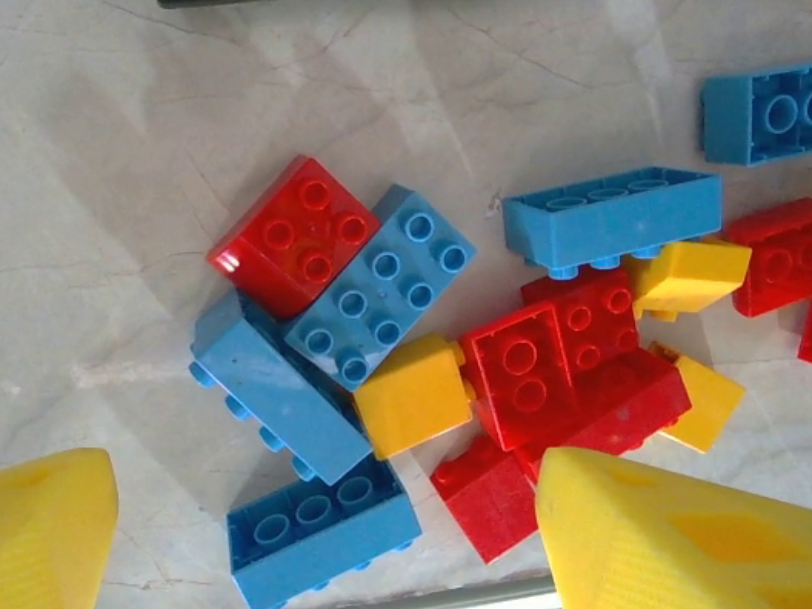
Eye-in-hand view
Based on the image, should the gripper go right or left to steer clear of the light blue brick at [274, 388]?
Right
Toward the small red studded plastic brick at [305, 228], does the light blue brick at [274, 388] need to move up or down in the image?
Up
